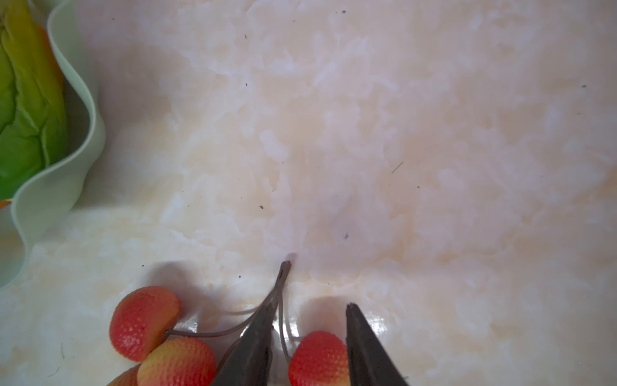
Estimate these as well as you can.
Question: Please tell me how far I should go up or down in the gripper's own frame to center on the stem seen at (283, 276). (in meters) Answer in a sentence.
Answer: The up/down move of the end effector in its own frame that lines it up with the stem seen at (283, 276) is 0.031 meters down.

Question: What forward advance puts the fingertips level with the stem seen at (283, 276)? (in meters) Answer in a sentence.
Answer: The axial distance from the jaws to the stem seen at (283, 276) is 0.051 meters.

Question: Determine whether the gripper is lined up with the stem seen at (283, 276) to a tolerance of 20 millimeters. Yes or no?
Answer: no

